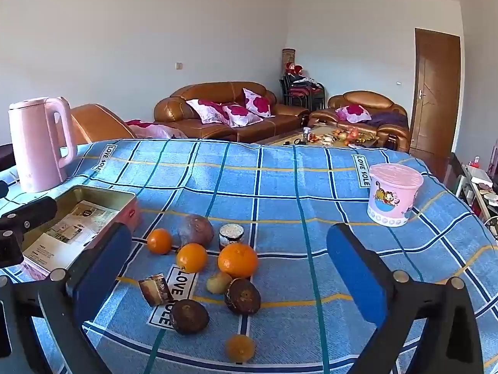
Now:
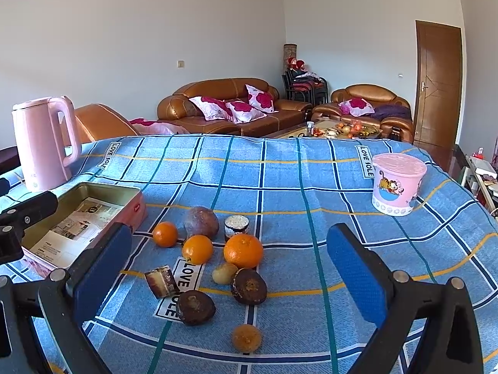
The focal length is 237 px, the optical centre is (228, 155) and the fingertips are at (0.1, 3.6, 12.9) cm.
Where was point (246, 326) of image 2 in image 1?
[239, 336]
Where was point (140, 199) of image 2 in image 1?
[135, 204]
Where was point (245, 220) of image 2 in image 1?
[240, 228]
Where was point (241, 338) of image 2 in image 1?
[234, 348]
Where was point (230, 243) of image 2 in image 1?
[224, 252]
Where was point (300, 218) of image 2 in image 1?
[295, 228]
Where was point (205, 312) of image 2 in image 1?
[199, 321]
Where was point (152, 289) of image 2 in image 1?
[146, 296]
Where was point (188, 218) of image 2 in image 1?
[183, 225]
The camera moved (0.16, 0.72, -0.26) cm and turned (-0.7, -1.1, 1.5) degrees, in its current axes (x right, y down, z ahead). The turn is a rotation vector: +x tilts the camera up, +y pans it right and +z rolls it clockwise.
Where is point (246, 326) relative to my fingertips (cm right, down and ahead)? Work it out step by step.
In image 1: (239, 336)
Lens distortion: too large to triangulate
Depth by eye ≈ 16.8 cm
Right of the camera ≈ 1.5 cm
Down from the camera ≈ 15.0 cm
Offset = (right, down, depth) - fingertips = (1.5, 15.0, 16.8) - (0.1, 3.6, 12.9) = (1.4, 11.4, 3.9) cm
Between the fingers? no
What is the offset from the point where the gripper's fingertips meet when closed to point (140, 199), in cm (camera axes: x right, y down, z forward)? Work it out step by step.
In image 1: (135, 204)
Lens distortion: small
With the camera's turn undone = (135, 204) rotated by (0.7, 1.1, -1.5) degrees = (142, 203)
Disparity in y = 203 - 199 = 4 px, too small to triangulate
Depth by eye ≈ 34.9 cm
Right of the camera ≈ -13.9 cm
Down from the camera ≈ 6.8 cm
Offset = (right, down, depth) - fingertips = (-13.9, 6.8, 34.9) - (0.1, 3.6, 12.9) = (-14.0, 3.2, 22.0) cm
Between the fingers? no
